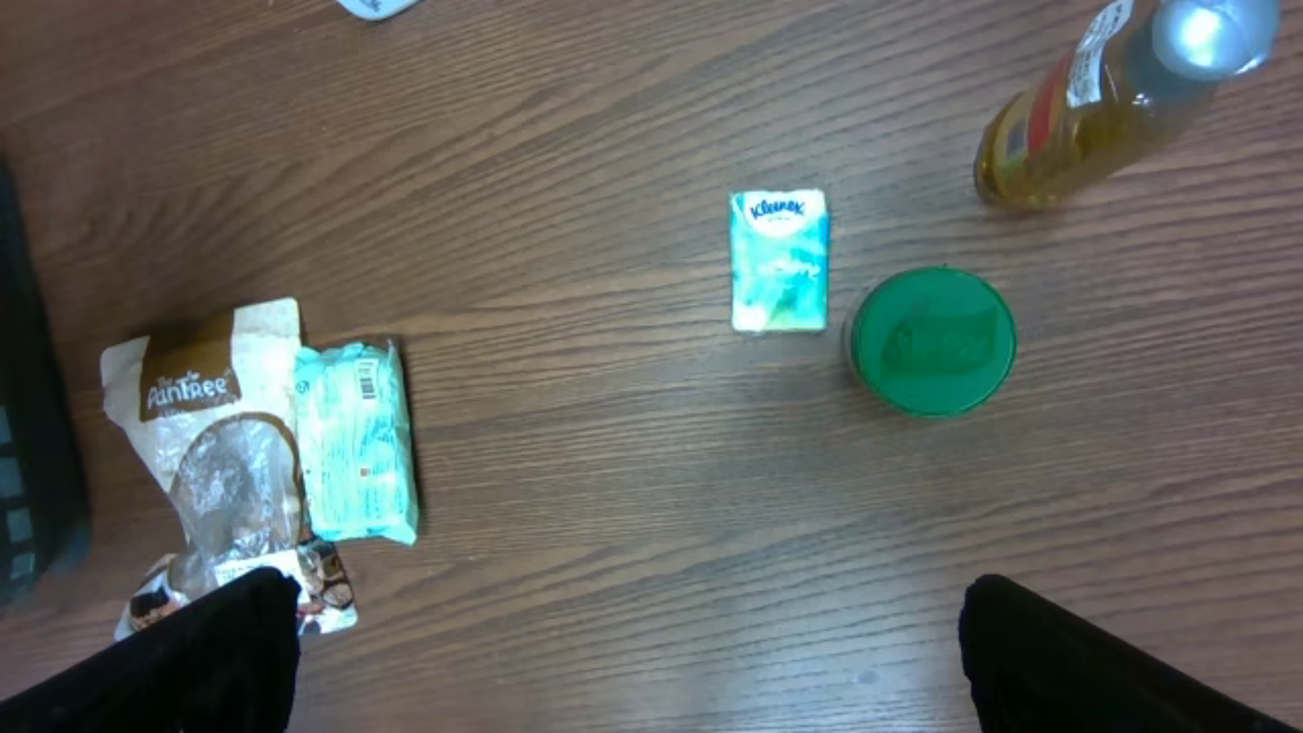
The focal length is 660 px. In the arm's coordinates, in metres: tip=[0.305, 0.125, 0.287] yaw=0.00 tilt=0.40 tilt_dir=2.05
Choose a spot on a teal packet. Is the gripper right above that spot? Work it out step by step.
Teal packet: pixel (351, 398)
Going straight down, the gripper lands at: (746, 389)
Error right in the picture ≈ -0.247 m
Error up in the picture ≈ -0.010 m
Picture right, in the arm's axes = (cos(yaw), sin(yaw)) = (cos(0.00), sin(0.00)) = (1.000, 0.000)
Picture up, in the arm's axes = (-sin(yaw), cos(yaw)) = (0.000, 1.000)
Move = error right × picture right + error up × picture up = -0.247 × (1.000, 0.000) + (-0.010) × (0.000, 1.000) = (-0.247, -0.010) m
Goal = tip + move = (0.305, 0.125) + (-0.247, -0.010) = (0.058, 0.115) m
Distance to move = √((-0.247)² + (-0.010)²) = 0.247 m
Lined up (within 0.02 m)? 0.247 ≥ 0.02, so no
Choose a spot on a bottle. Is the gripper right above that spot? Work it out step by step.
Bottle: pixel (1124, 92)
Going straight down, the gripper lands at: (746, 389)
Error right in the picture ≈ 0.128 m
Error up in the picture ≈ 0.116 m
Picture right, in the arm's axes = (cos(yaw), sin(yaw)) = (cos(0.00), sin(0.00)) = (1.000, 0.000)
Picture up, in the arm's axes = (-sin(yaw), cos(yaw)) = (0.000, 1.000)
Move = error right × picture right + error up × picture up = 0.128 × (1.000, 0.000) + 0.116 × (0.000, 1.000) = (0.128, 0.116) m
Goal = tip + move = (0.305, 0.125) + (0.128, 0.116) = (0.433, 0.241) m
Distance to move = √(0.128² + 0.116²) = 0.173 m
Lined up (within 0.02 m)? 0.173 ≥ 0.02, so no
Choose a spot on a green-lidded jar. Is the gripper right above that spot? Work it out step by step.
Green-lidded jar: pixel (929, 332)
Going straight down, the gripper lands at: (746, 389)
Error right in the picture ≈ 0.082 m
Error up in the picture ≈ 0.036 m
Picture right, in the arm's axes = (cos(yaw), sin(yaw)) = (cos(0.00), sin(0.00)) = (1.000, 0.000)
Picture up, in the arm's axes = (-sin(yaw), cos(yaw)) = (0.000, 1.000)
Move = error right × picture right + error up × picture up = 0.082 × (1.000, 0.000) + 0.036 × (0.000, 1.000) = (0.082, 0.036) m
Goal = tip + move = (0.305, 0.125) + (0.082, 0.036) = (0.387, 0.161) m
Distance to move = √(0.082² + 0.036²) = 0.090 m
Lined up (within 0.02 m)? 0.090 ≥ 0.02, so no
